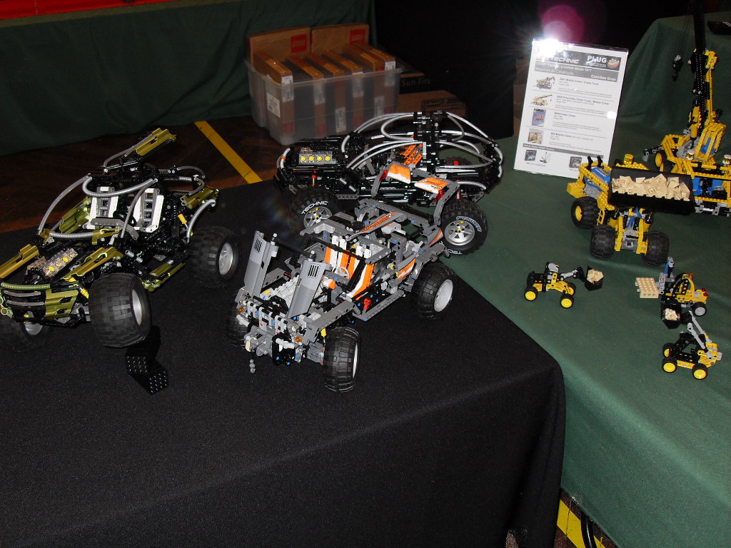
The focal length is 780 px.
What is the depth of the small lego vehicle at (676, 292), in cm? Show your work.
Opposite edges: (665, 263), (706, 311)
Actual size ≈ 10.9 cm
Size in the image = √((706 - 665)² + (311 - 263)²) = 63 px
Depth = focal length × actual size / size in the image = 780 × 10.9 / 63 = 135.0 cm
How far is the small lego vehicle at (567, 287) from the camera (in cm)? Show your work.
Opposite edges: (526, 278), (601, 287)
Actual size ≈ 13.0 cm
Size in the image = √((601 - 526)² + (287 - 278)²) = 76 px
Depth = focal length × actual size / size in the image = 780 × 13.0 / 76 = 133.4 cm
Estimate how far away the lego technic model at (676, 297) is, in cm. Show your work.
Opposite edges: (665, 264), (706, 312)
Actual size ≈ 10.9 cm
Size in the image = √((706 - 665)² + (312 - 264)²) = 63 px
Depth = focal length × actual size / size in the image = 780 × 10.9 / 63 = 135.0 cm
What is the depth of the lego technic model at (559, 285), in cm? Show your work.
Opposite edges: (526, 278), (601, 287)
Actual size ≈ 13.1 cm
Size in the image = √((601 - 526)² + (287 - 278)²) = 76 px
Depth = focal length × actual size / size in the image = 780 × 13.1 / 76 = 134.4 cm
